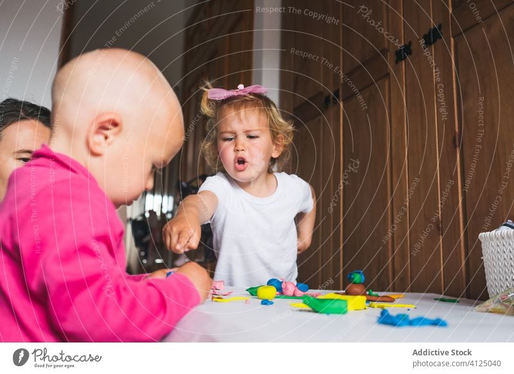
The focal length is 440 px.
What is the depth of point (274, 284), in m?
0.635
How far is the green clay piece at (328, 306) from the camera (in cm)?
45.0
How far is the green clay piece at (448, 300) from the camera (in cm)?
61.3
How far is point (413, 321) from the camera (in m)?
0.424
